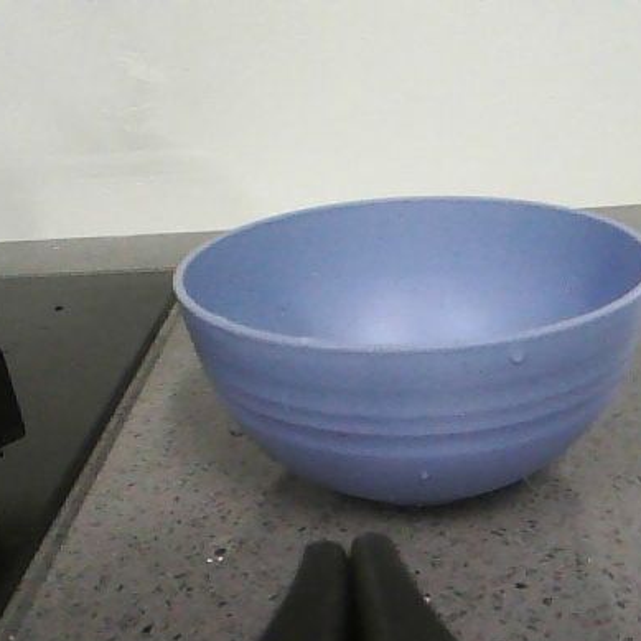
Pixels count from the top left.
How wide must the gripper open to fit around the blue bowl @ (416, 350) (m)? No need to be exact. 0.12
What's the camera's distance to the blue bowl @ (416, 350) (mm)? 190
